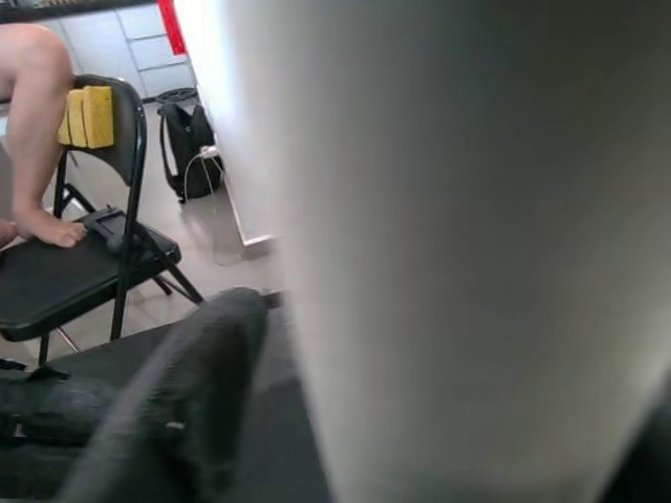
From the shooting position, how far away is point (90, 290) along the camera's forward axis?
77.5 centimetres

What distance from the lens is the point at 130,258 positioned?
2.678 ft

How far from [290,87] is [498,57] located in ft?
0.079

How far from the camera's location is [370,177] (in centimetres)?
5.2

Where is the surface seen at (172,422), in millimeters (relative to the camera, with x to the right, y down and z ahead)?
(-22, 23, 55)

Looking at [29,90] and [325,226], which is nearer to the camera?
[325,226]

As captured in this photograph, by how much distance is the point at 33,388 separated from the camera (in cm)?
17.3

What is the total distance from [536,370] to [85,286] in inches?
34.44

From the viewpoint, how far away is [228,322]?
69 mm

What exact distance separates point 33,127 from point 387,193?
102.0cm

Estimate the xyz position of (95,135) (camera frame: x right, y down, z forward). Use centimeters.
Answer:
(-45.6, -20.8, 78.7)

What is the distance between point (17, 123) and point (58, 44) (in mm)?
174

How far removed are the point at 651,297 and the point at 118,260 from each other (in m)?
0.900

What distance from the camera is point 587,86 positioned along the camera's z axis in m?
0.049

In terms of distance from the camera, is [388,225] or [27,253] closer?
[388,225]

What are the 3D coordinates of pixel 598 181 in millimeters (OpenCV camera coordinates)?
(31, -8, 52)

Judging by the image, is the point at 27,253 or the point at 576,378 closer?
the point at 576,378

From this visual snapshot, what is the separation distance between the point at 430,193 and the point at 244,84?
0.027 meters

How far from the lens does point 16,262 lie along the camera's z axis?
2.801 ft

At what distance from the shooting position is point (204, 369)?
6.0cm

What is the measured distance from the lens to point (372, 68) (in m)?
0.049
